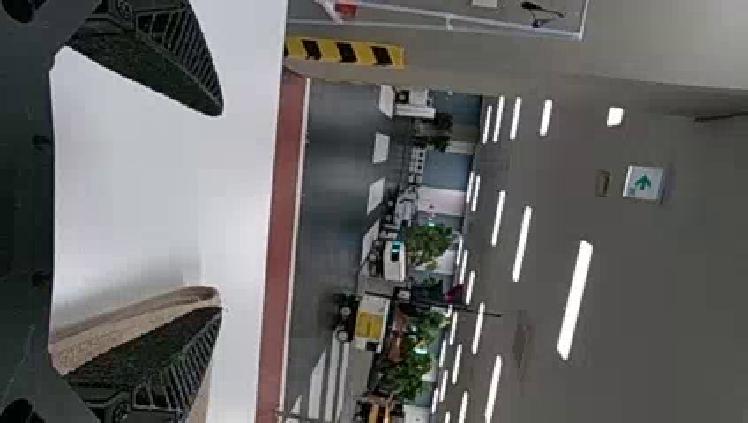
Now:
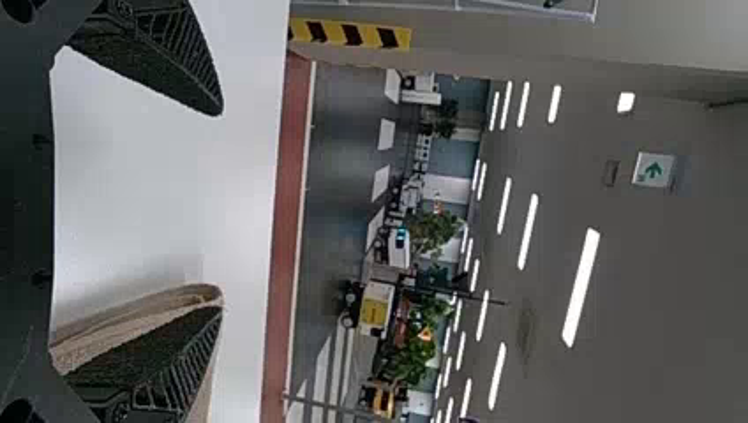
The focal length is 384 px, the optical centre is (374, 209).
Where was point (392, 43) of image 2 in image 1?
[386, 60]
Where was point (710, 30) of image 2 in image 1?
[692, 49]
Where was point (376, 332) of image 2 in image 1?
[372, 346]
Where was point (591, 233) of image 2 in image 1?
[585, 245]
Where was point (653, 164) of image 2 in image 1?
[643, 177]
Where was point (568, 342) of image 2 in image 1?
[564, 355]
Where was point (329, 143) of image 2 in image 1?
[323, 157]
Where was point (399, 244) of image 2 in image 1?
[394, 256]
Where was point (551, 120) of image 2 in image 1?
[543, 133]
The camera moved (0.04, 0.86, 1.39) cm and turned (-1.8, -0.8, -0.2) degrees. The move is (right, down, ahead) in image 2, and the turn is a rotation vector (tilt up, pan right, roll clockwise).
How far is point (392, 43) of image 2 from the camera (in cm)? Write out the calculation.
Same point in image 1: (386, 60)
Lens distortion: small
Without the rotation = (386, 60) rotated by (1.8, 0.8, 0.2) degrees = (392, 46)
Disparity in y = 46 - 43 = 3 px, too small to triangulate
Depth ≈ 195.1 cm
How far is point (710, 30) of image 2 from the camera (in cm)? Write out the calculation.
Same point in image 1: (692, 49)
Lens distortion: small
Without the rotation = (692, 49) rotated by (1.8, 0.8, 0.2) degrees = (706, 34)
Disparity in x = 706 - 710 = -4 px, too small to triangulate
Depth ≈ 167.0 cm
